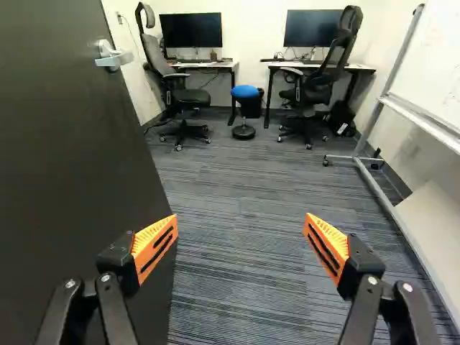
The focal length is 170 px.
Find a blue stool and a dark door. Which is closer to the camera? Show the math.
Blue stool: pixel (244, 91), depth ≈ 181.6 cm
Dark door: pixel (64, 172), depth ≈ 35.1 cm
Comparison: 35.1 < 181.6
Closer to the camera: dark door
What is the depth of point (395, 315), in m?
0.10
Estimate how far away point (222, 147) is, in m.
2.04
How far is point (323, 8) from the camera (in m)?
2.01
